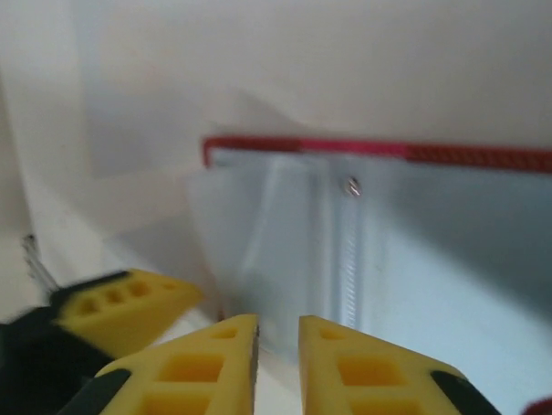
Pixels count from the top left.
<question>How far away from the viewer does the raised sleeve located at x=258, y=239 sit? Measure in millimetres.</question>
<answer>173 millimetres</answer>
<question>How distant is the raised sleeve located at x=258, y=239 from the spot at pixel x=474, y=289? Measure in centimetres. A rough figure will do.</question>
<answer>9 centimetres</answer>
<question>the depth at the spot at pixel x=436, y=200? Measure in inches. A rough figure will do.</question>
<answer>4 inches</answer>
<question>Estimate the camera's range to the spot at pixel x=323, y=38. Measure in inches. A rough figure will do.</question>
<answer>5 inches</answer>
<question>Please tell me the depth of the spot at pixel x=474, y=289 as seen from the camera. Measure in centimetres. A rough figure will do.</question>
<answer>11 centimetres</answer>
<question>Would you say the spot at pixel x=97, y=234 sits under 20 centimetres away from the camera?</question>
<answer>No</answer>
